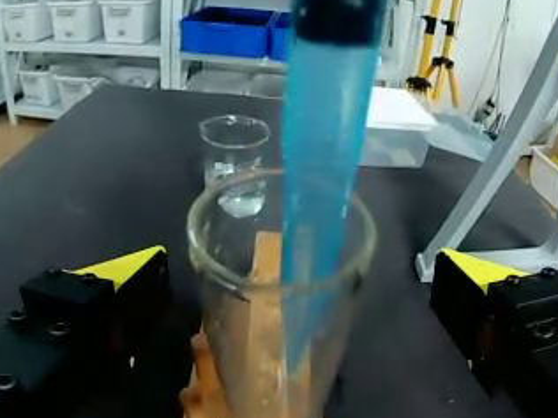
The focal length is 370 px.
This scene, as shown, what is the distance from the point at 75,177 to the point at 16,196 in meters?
0.076

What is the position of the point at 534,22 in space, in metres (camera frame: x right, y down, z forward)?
(1.777, -1.197, 1.887)

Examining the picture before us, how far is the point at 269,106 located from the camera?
0.597 m

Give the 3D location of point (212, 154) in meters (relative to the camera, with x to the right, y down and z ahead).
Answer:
(-0.059, -0.047, 0.325)

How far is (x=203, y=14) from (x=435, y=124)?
70.92 inches

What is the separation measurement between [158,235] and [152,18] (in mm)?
1724

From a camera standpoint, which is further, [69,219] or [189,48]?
[189,48]

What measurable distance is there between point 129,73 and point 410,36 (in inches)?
60.14

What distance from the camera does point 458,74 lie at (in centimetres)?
215.8

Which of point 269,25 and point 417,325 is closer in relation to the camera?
point 417,325

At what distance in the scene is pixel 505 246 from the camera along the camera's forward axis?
347mm

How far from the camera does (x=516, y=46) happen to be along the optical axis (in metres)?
2.012

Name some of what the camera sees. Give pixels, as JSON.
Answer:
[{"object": "clear glass test tube", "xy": [235, 388]}]

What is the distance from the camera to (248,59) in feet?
5.284

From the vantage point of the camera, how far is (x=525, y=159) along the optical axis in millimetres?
2199

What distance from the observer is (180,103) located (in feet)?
1.912

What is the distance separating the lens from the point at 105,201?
35.8 centimetres

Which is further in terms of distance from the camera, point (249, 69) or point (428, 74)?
point (249, 69)
